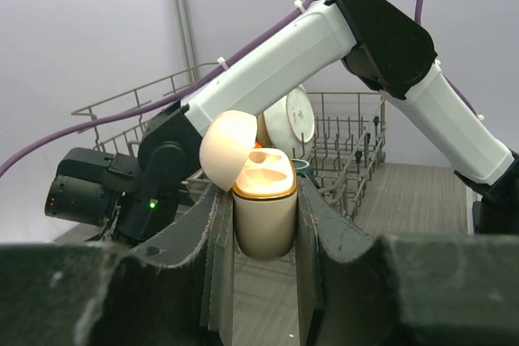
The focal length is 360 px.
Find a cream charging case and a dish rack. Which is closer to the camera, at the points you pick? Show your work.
Cream charging case: pixel (260, 174), depth ≈ 11.9 cm
Dish rack: pixel (337, 108), depth ≈ 87.8 cm
Comparison: 11.9 < 87.8
Closer to the camera: cream charging case
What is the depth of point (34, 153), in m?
0.67
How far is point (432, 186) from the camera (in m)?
0.71
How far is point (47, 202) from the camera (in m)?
0.33
